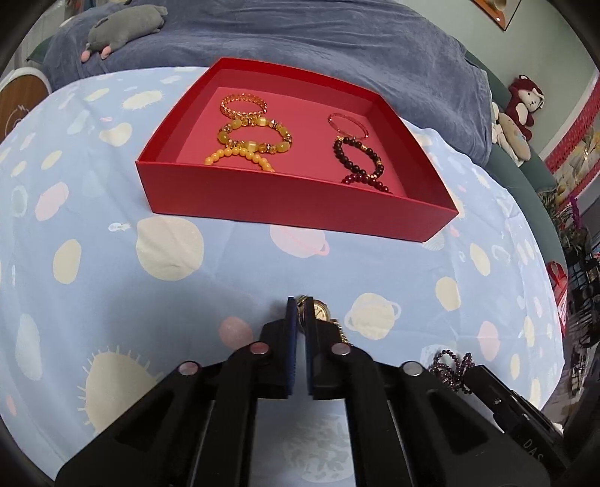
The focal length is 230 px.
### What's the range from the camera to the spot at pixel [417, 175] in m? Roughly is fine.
Roughly 0.21 m

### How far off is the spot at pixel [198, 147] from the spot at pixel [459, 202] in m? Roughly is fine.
Roughly 0.34 m

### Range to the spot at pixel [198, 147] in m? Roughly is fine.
Roughly 0.19 m

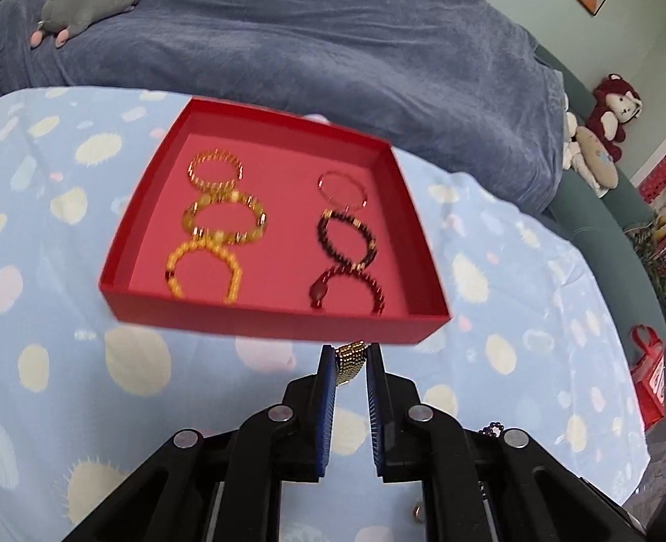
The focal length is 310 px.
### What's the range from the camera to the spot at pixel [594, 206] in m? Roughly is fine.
Roughly 1.02 m

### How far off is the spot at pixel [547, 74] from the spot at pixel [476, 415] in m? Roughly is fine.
Roughly 1.55 m

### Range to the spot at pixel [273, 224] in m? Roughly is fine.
Roughly 0.28 m

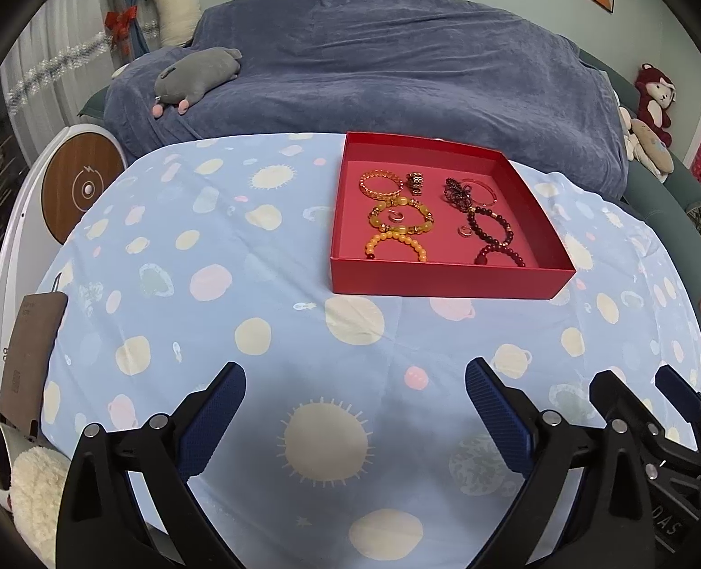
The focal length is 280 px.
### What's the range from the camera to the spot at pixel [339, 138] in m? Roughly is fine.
Roughly 0.44 m

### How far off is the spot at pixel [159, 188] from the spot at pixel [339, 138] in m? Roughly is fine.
Roughly 0.32 m

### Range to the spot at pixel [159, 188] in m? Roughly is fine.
Roughly 0.36 m

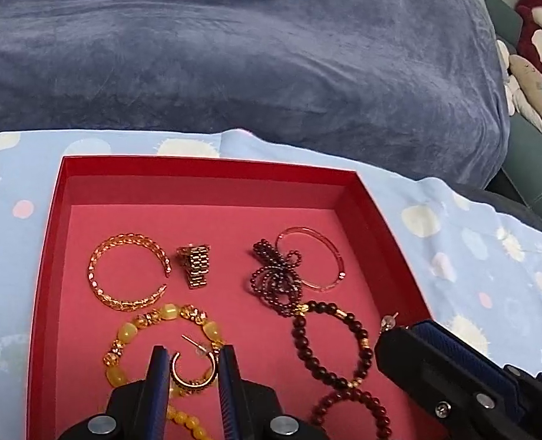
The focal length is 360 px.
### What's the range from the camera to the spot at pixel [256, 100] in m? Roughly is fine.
Roughly 0.76 m

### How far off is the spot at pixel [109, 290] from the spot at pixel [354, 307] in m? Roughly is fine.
Roughly 0.18 m

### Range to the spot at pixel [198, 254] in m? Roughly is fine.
Roughly 0.23 m

